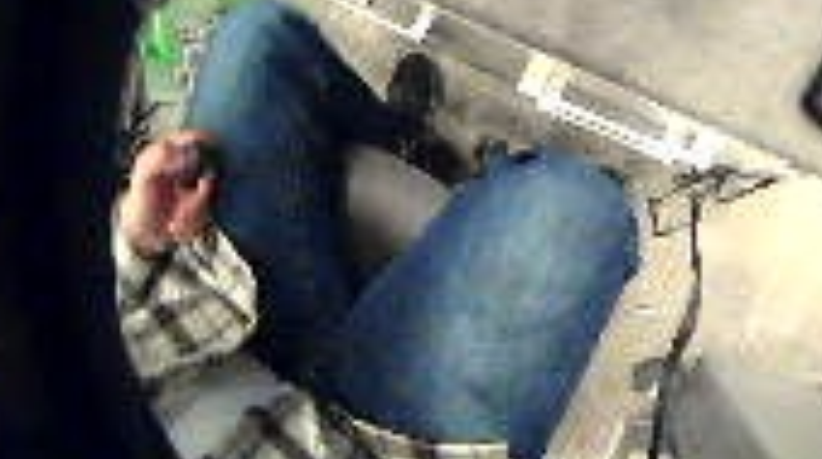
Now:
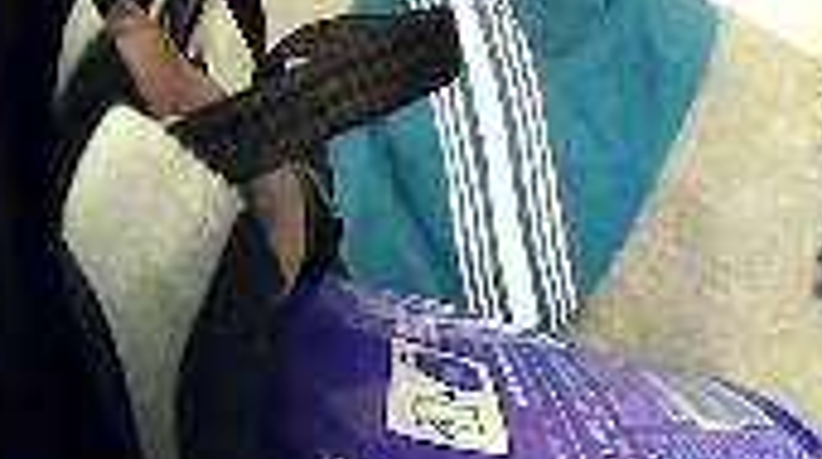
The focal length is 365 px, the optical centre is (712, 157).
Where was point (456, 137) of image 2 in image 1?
out of view
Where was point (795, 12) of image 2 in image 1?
out of view
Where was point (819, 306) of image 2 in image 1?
out of view
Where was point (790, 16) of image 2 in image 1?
out of view
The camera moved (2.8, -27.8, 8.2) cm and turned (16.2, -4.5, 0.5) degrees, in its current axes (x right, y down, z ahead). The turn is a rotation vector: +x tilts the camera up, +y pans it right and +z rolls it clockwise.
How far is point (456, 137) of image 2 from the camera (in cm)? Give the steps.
In image 1: out of view, so can't triangulate
Depth by eye: about 18.3 cm
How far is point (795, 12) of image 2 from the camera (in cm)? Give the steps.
In image 1: out of view, so can't triangulate
Depth by eye: about 104.3 cm
